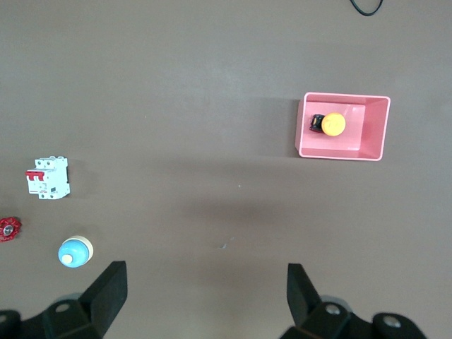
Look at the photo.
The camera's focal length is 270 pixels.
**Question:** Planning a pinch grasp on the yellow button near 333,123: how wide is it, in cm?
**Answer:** 4.0

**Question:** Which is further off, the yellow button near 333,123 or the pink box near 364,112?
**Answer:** pink box

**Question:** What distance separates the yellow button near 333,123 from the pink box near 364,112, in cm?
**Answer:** 11.9

